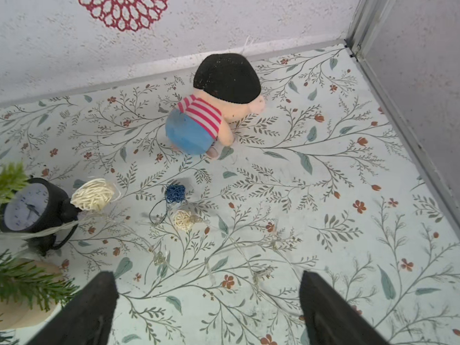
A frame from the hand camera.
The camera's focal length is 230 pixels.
(1) Would the claim 'the small clock at x=32, y=209 sits to the left of the striped doll at x=202, y=120 from the camera's view' be accurate?
Solution: yes
(2) If the striped doll at x=202, y=120 were spun around to face directly away from the small clock at x=32, y=209, which side of the picture would it be facing, left or right?
Solution: right
(3) Turn the image upside down: which of the small clock at x=32, y=209 or the striped doll at x=202, y=120 would now appear higher?
Solution: the small clock
